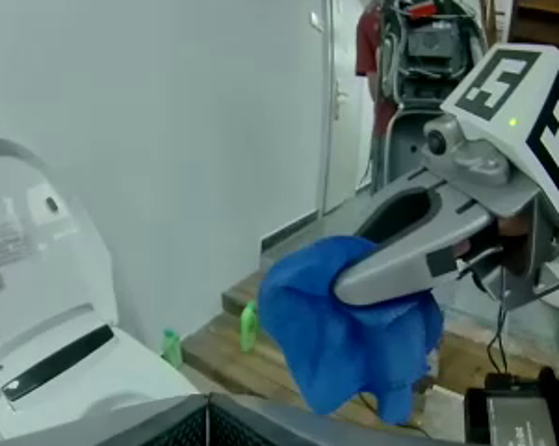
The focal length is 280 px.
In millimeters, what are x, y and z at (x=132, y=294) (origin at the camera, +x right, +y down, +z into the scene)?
(-524, 258, 902)

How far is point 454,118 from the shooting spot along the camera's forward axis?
0.18 meters

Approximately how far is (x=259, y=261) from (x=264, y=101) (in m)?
0.90

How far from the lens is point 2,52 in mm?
428

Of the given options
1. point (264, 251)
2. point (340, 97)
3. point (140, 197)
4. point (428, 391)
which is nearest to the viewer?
point (140, 197)

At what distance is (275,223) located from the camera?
1779 mm

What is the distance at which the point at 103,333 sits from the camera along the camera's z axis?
58.3 cm

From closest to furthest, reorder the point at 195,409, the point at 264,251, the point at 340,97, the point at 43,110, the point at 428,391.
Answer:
the point at 195,409 → the point at 43,110 → the point at 428,391 → the point at 264,251 → the point at 340,97

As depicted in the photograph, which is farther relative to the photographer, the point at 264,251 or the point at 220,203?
the point at 264,251

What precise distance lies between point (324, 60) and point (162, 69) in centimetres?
159.1

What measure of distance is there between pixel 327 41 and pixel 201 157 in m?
1.67

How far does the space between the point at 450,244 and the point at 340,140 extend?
2584mm

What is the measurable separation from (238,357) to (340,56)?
2.44 meters

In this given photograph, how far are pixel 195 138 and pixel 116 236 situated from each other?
20.12 inches

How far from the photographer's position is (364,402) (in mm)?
931

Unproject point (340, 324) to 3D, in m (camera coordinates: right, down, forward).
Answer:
(0.044, 0.068, 0.189)

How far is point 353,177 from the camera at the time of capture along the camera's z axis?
10.339 feet

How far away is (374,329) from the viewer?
183 mm

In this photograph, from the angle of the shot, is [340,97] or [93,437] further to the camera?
[340,97]

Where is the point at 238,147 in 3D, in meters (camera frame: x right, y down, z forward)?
(-0.187, -0.364, 1.340)

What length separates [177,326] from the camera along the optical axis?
3.735 feet

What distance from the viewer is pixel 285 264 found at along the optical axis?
0.613 feet

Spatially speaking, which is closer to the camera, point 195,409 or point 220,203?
point 195,409
